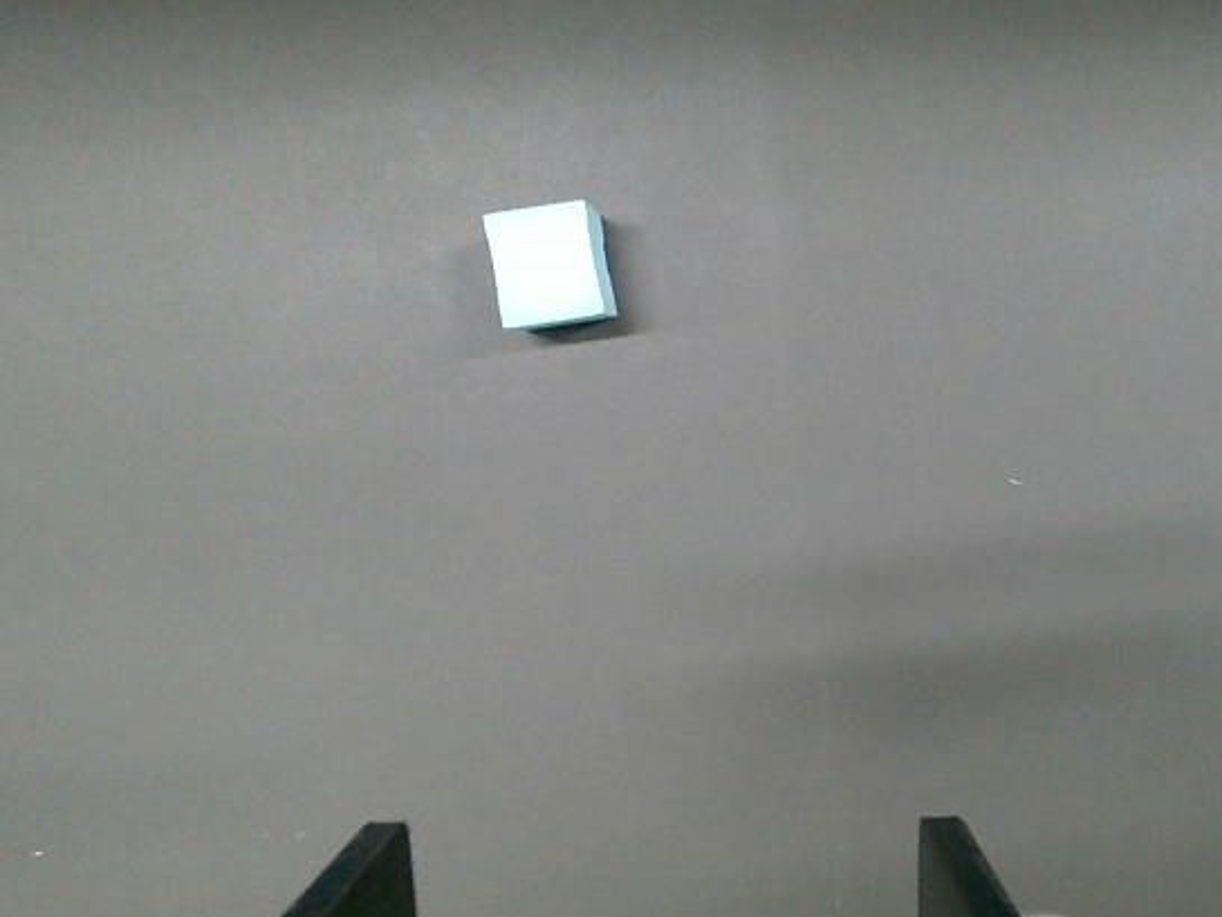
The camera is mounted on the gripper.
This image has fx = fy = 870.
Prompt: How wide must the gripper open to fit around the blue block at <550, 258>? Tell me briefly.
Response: Close to 0.063 m.

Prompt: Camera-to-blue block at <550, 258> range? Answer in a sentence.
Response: Its depth is about 0.483 m.

